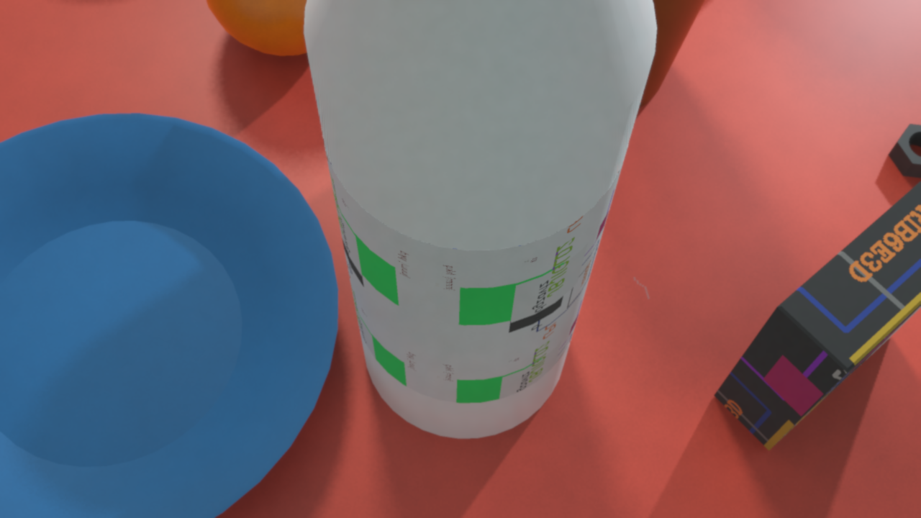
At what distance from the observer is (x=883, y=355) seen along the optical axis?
0.39 meters

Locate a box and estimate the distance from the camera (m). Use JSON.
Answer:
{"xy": [829, 325], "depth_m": 0.306}

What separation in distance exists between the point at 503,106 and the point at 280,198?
0.688 ft

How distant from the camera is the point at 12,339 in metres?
0.38

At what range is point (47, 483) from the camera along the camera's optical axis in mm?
357

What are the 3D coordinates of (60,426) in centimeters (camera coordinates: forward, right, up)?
(36.9, -14.2, -6.0)

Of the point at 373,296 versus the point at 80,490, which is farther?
the point at 80,490

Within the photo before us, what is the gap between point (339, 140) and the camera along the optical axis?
8.88 inches

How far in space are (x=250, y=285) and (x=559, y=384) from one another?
0.399 ft

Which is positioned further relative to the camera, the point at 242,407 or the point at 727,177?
the point at 727,177

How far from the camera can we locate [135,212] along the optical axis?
0.41 m

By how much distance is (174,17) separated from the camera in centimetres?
45.6

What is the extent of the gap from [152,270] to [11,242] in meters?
0.06

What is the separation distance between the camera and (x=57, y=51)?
0.45 m

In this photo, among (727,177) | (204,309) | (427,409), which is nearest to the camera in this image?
(427,409)

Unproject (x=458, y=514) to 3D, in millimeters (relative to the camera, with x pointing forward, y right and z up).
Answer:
(362, -1, -89)

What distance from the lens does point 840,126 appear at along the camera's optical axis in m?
0.44

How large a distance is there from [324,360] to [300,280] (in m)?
0.04
